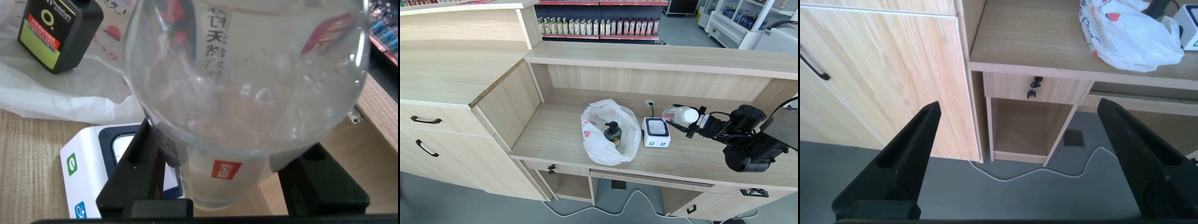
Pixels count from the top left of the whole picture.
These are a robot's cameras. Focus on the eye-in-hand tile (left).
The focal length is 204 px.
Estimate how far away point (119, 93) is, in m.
0.30
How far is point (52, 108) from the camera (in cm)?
19.5
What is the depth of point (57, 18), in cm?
21.1
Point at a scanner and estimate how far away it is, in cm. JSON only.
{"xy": [107, 144], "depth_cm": 18.1}
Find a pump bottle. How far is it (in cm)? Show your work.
Pixel: (59, 31)
Edges: (17, 37), (93, 37)
Span in the image = 93 - 17 = 76 px
Physical span ≈ 8.9 cm
Distance = focal length · physical span / span in the image = 204 · 8.9 / 76 = 23.9 cm
